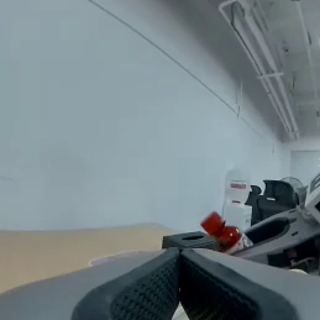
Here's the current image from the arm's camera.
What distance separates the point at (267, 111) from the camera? 363.4 cm
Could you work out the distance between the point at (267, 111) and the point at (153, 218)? 362.3 cm
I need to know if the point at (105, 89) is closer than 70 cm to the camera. Nope
